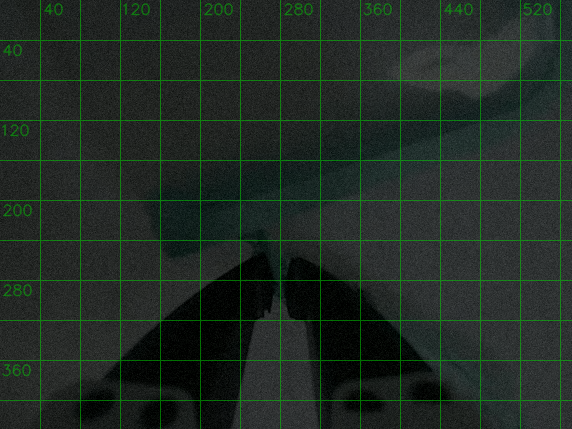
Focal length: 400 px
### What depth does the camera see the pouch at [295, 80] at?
~14.3 cm

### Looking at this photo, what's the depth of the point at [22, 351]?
~17.1 cm

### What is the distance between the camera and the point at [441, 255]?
~16.9 cm

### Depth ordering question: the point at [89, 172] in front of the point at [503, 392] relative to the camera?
yes

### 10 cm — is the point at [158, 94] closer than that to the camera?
no

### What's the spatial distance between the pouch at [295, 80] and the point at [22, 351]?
~15.9 cm

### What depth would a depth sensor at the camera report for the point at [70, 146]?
~14.5 cm

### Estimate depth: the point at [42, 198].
~15.0 cm

